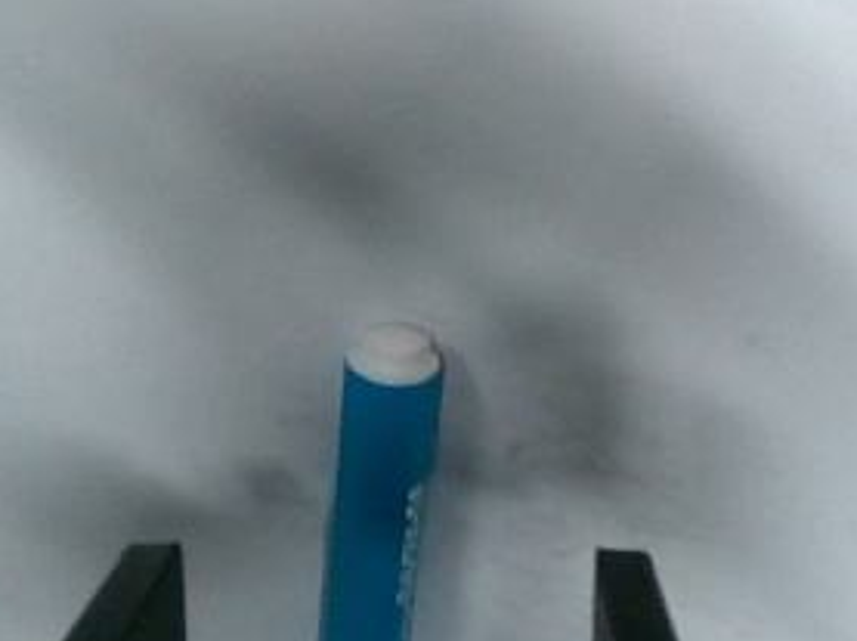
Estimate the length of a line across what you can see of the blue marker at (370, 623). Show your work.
True size ≈ 1.5 cm
Endpoints: (320, 618), (409, 627)
Apparent size = √((409 − 320)² + (627 − 618)²) = 89 px
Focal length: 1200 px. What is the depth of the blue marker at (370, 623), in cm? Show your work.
Depth = focal length × true size / apparent size = 1200 × 1.5 / 89 = 20.2 cm
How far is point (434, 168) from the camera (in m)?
0.20
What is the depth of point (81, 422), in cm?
20.7
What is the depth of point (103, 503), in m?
0.21
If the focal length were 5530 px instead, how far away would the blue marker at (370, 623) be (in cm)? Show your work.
Depth = focal length × true size / apparent size = 5530 × 1.5 / 89 = 93.2 cm
